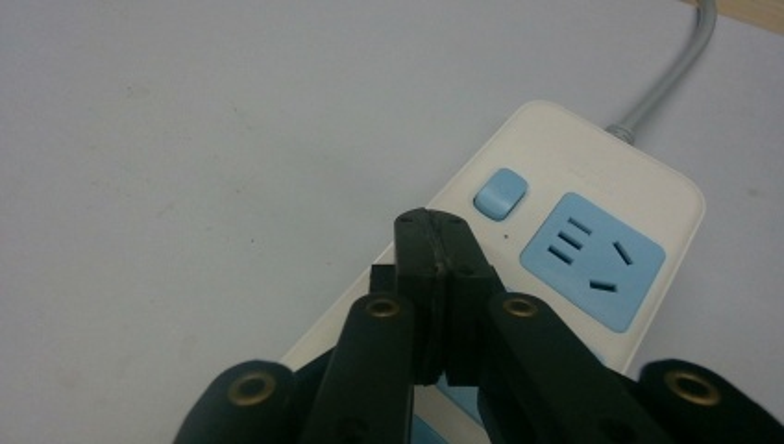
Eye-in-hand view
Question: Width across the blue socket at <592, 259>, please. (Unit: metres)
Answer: 0.033 metres, roughly.

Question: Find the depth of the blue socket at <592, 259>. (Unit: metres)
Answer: Depth: 0.117 metres.

